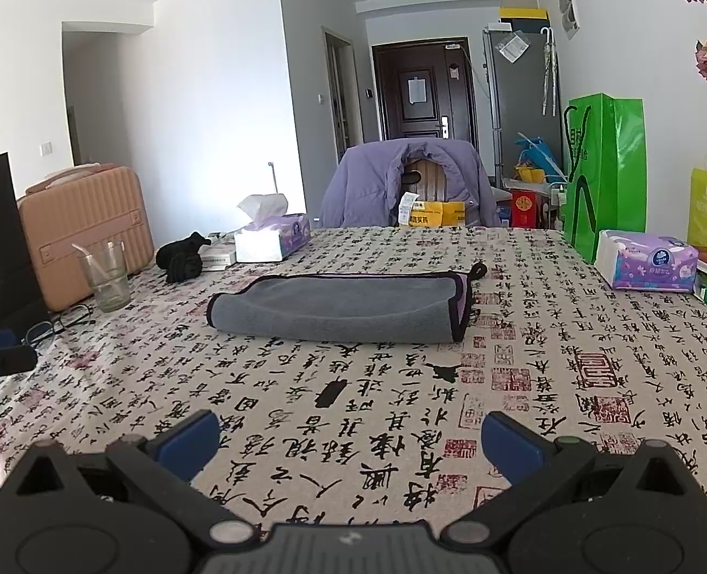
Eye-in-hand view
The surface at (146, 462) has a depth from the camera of 7 centimeters.
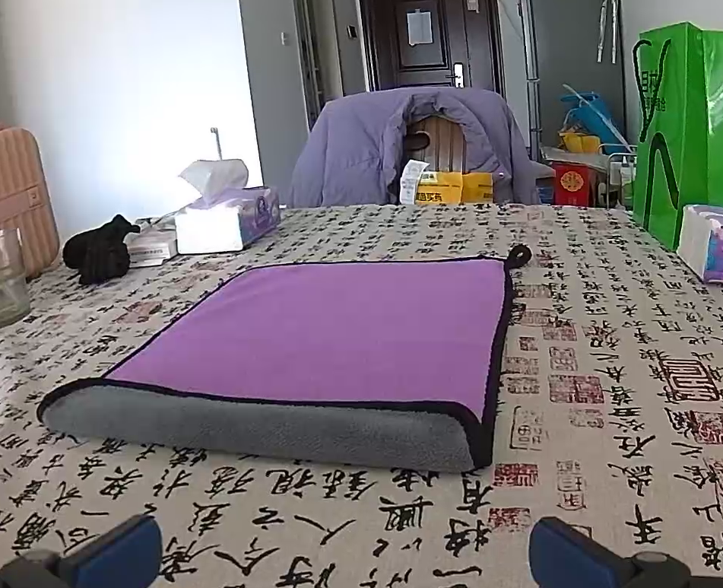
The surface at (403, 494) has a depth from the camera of 26 centimeters.
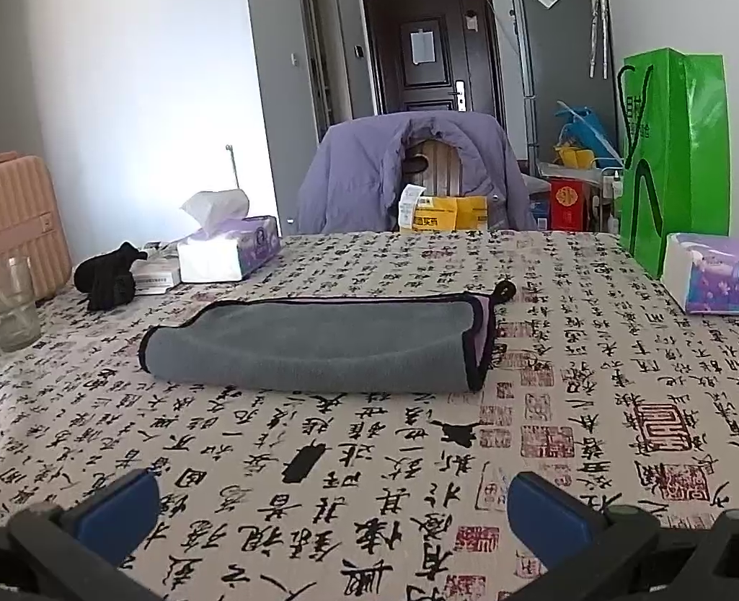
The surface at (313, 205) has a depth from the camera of 130 centimeters.
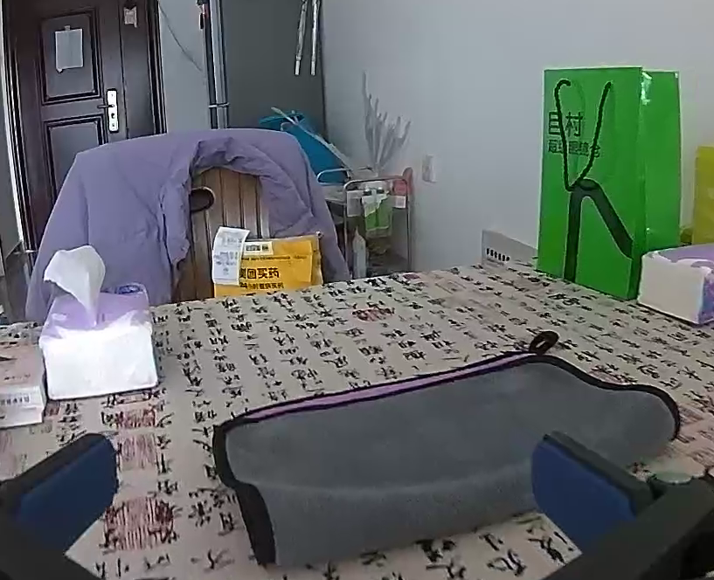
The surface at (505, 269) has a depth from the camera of 87 centimeters.
